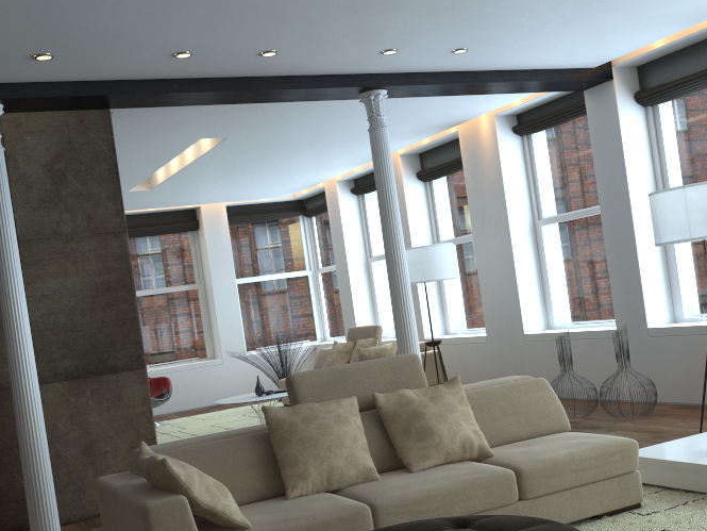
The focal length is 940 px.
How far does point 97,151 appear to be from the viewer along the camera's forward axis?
681 centimetres

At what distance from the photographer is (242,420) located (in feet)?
37.1

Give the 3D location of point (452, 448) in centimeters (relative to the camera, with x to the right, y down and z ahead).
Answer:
(50, 92, 473)

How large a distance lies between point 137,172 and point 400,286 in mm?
4172

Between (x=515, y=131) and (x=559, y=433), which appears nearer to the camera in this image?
(x=559, y=433)

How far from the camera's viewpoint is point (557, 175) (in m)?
9.84

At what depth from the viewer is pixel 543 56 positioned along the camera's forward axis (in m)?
7.70

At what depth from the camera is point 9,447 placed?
6333mm

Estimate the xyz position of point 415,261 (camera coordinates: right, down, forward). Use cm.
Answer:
(63, -4, 963)

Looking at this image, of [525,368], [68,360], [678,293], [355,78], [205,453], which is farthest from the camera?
[525,368]

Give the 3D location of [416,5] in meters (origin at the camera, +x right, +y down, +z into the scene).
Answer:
(0.38, -1.57, 5.83)

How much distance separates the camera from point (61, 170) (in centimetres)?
668

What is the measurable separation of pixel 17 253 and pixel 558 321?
5.83 m

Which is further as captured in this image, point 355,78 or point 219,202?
point 219,202

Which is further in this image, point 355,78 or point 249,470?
point 355,78

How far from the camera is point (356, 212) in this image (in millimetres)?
13651

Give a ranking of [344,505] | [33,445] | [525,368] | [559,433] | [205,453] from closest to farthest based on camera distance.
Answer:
[344,505]
[205,453]
[559,433]
[33,445]
[525,368]

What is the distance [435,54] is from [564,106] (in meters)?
2.84

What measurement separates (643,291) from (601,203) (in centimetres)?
91

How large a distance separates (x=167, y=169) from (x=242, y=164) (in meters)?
0.93

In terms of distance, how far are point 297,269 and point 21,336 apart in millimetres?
9155

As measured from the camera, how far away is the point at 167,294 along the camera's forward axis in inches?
558

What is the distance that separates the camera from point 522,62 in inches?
306
